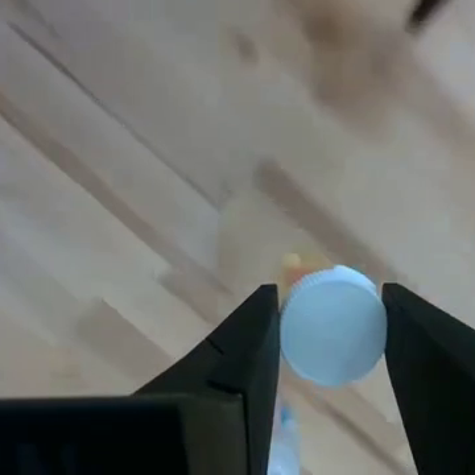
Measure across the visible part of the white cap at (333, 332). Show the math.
Real span ~ 2.8 cm
Opposite edges: (333, 268), (333, 385)
Apparent span = 385 - 268 = 117 px
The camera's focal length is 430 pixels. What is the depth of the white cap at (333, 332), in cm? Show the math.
Distance from the camera = focal length * real span / apparent span = 430 * 2.8 / 117 = 10.3 cm
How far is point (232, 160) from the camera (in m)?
0.26
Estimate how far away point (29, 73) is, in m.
0.25
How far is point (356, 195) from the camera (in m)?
0.26
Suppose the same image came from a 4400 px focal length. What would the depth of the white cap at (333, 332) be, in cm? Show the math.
Distance from the camera = focal length * real span / apparent span = 4400 * 2.8 / 117 = 105.3 cm
